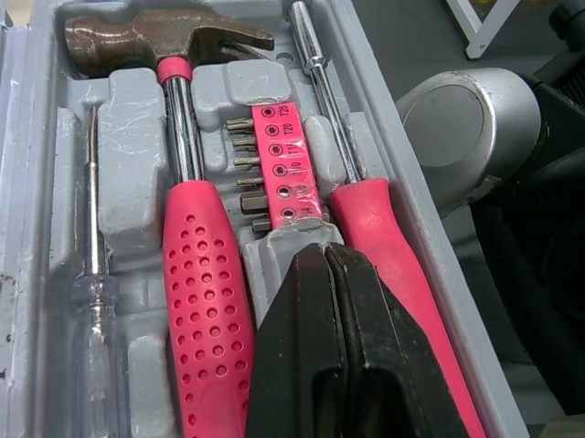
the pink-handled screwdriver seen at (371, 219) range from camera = 4.0 inches
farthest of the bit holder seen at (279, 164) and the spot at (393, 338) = the bit holder seen at (279, 164)
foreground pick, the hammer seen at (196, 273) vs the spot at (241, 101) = the hammer seen at (196, 273)
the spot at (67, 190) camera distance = 4.1 inches
